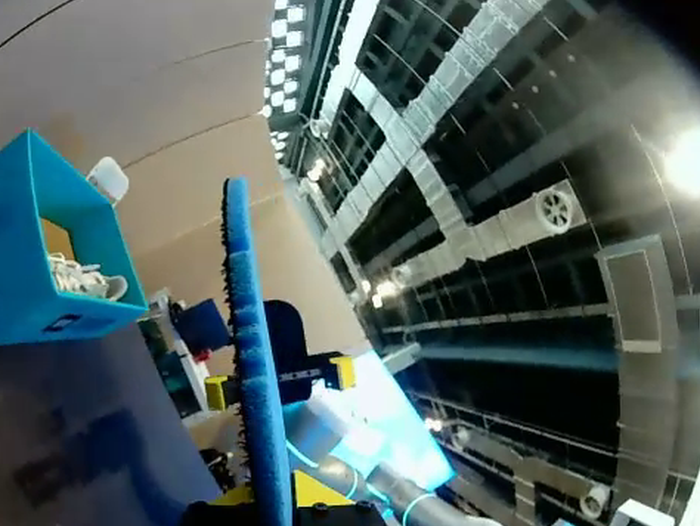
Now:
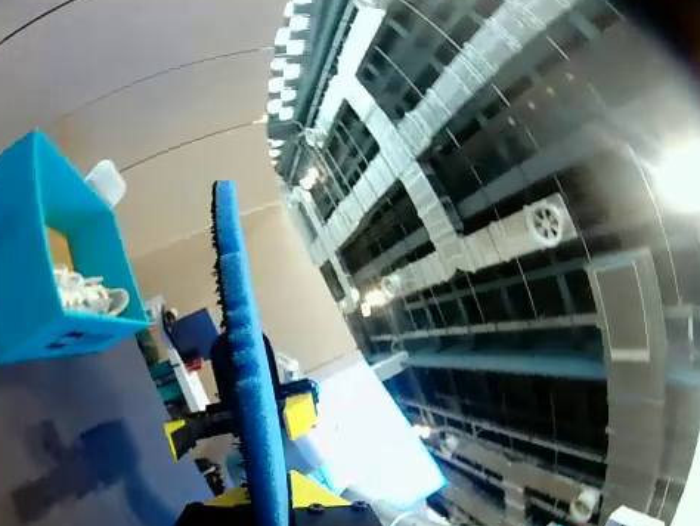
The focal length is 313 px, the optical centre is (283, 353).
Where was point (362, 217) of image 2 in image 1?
[371, 208]
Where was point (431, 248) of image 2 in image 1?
[441, 238]
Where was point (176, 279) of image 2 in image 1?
[182, 273]
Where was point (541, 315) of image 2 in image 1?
[552, 305]
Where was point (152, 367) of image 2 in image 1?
[159, 358]
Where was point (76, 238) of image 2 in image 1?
[76, 231]
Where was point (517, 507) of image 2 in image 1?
[527, 502]
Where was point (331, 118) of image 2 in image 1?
[335, 109]
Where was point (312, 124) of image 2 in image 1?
[316, 115]
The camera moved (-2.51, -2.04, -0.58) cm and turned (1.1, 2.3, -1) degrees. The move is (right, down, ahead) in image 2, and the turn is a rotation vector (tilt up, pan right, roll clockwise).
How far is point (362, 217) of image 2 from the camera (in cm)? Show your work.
In image 1: (371, 208)
Lens distortion: too large to triangulate
Estimated depth ≈ 572.8 cm
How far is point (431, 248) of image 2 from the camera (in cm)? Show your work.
In image 1: (441, 238)
Lens distortion: too large to triangulate
Estimated depth ≈ 494.8 cm
